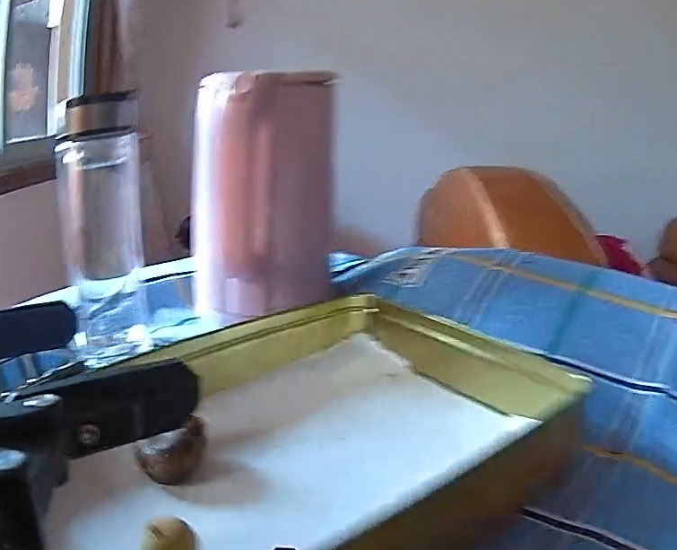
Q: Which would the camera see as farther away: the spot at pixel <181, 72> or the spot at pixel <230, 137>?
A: The spot at pixel <181, 72>.
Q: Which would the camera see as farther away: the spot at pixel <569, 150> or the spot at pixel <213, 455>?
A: The spot at pixel <569, 150>.
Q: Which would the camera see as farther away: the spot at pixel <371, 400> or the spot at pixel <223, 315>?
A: The spot at pixel <223, 315>.
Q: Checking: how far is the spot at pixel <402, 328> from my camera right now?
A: About 0.389 m.
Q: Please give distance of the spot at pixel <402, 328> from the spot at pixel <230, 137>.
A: About 0.189 m.
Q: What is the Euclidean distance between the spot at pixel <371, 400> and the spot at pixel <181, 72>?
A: About 2.506 m.
